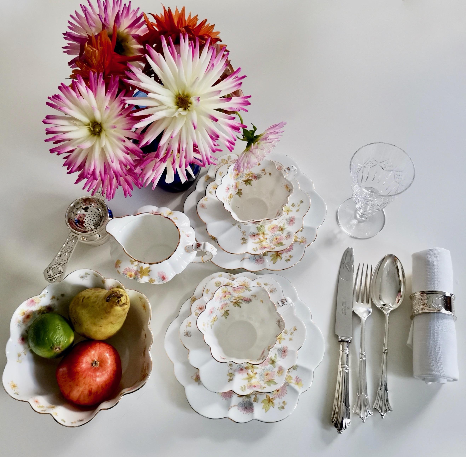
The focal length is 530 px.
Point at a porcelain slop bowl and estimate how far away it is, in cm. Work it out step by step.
Position in the image: (41, 371)
Edge pixels: (5, 389), (149, 308)
Apparent size = √((149 - 5)² + (389 - 308)²) = 165 px
True size ≈ 16.6 cm
Depth = focal length × true size / apparent size = 530 × 16.6 / 165 = 53.3 cm
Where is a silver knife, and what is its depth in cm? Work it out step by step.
Position in the image: (345, 342)
Edge pixels: (340, 432), (349, 247)
Apparent size = √((349 - 340)² + (432 - 247)²) = 185 px
True size ≈ 20.5 cm
Depth = focal length × true size / apparent size = 530 × 20.5 / 185 = 58.7 cm
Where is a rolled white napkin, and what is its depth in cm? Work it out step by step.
Position in the image: (433, 324)
Edge pixels: (431, 249), (435, 381)
Apparent size = √((435 - 431)² + (381 - 249)²) = 132 px
True size ≈ 14.4 cm
Depth = focal length × true size / apparent size = 530 × 14.4 / 132 = 57.8 cm
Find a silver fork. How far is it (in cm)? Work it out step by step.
Position in the image: (362, 313)
Edge pixels: (362, 264), (362, 421)
Apparent size = 421 - 264 = 157 px
True size ≈ 17.5 cm
Depth = focal length × true size / apparent size = 530 × 17.5 / 157 = 59.1 cm
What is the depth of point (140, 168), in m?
0.488
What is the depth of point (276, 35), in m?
0.743
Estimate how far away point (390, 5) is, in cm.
78.7
